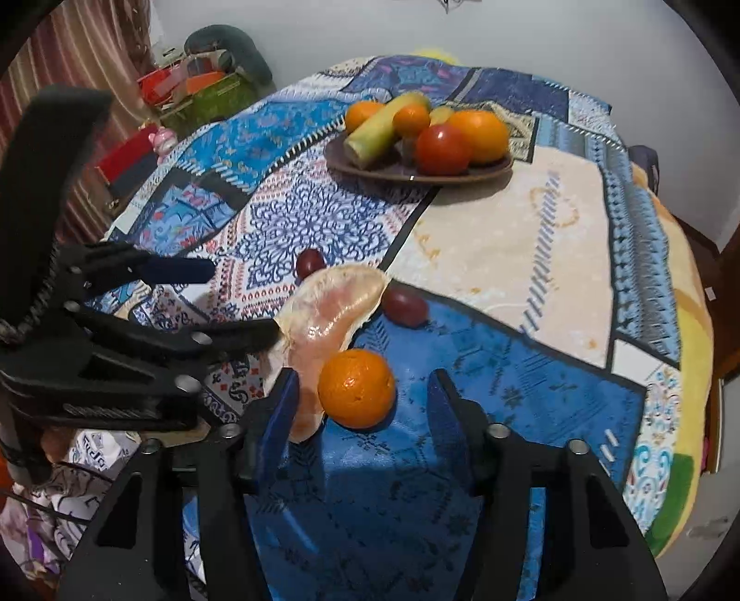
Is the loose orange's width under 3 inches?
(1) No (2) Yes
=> 2
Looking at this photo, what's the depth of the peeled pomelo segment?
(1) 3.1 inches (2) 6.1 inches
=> 2
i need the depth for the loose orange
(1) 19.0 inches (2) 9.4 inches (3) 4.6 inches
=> 3
